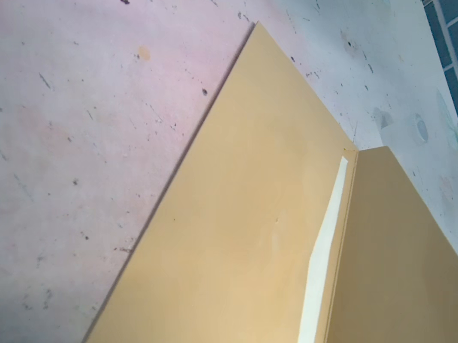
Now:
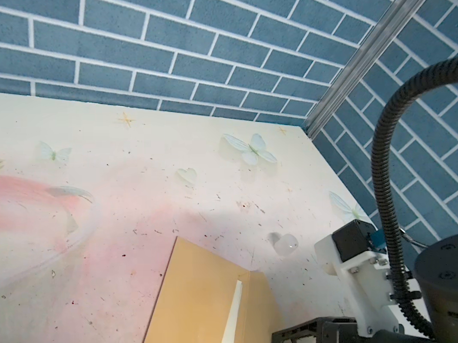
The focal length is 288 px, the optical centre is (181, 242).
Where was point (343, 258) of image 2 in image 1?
moved
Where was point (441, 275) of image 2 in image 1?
moved
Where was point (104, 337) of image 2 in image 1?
[33, 190]
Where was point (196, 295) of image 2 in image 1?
[268, 165]
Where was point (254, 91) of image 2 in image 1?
out of view
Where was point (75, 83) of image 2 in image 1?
out of view
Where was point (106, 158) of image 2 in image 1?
out of view
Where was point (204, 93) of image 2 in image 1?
out of view
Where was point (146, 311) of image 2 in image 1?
[163, 159]
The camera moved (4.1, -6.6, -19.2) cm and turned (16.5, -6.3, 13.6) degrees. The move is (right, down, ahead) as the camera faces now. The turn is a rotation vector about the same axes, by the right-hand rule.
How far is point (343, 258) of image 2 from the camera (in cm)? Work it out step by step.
In image 1: it moved, so can't triangulate
Estimated depth ≈ 25.3 cm
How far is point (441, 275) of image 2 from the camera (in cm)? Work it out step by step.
In image 1: it moved, so can't triangulate
Estimated depth ≈ 15.2 cm
